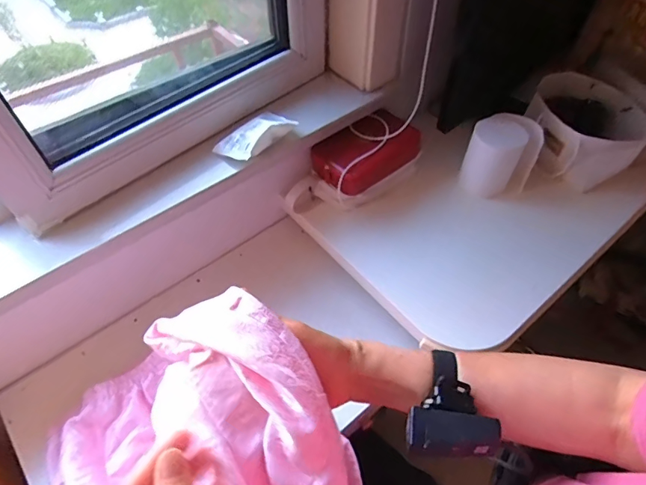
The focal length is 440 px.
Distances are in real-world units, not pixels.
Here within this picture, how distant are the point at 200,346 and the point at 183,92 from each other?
1.820ft

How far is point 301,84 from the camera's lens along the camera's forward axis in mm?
858

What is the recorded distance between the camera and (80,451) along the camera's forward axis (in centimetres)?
61.1

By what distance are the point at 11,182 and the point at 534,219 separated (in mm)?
882

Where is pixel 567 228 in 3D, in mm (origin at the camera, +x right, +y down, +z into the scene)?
(500, -29, 881)

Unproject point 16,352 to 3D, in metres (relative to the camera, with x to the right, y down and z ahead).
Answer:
(-0.487, 0.174, 0.703)

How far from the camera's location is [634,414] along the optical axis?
0.316 metres

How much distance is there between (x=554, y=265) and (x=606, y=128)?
0.297 metres

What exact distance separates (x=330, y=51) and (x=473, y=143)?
1.053 feet

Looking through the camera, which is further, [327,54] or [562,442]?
[327,54]

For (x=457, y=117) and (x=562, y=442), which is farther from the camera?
(x=457, y=117)

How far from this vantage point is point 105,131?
2.331ft

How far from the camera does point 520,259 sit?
0.912 m

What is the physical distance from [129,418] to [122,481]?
3.30 inches

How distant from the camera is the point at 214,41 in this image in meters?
1.518

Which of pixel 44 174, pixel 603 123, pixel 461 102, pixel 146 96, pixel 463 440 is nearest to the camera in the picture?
pixel 463 440

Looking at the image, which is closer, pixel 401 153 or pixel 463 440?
pixel 463 440

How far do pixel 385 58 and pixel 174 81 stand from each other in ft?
1.450

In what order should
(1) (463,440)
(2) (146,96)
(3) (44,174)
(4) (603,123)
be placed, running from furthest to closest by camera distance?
1. (4) (603,123)
2. (2) (146,96)
3. (3) (44,174)
4. (1) (463,440)

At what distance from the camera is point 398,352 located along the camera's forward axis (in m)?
0.379

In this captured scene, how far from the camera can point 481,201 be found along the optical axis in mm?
868

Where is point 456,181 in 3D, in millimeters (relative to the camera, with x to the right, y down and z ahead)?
(262, -119, 848)

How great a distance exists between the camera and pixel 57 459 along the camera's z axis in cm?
61.5
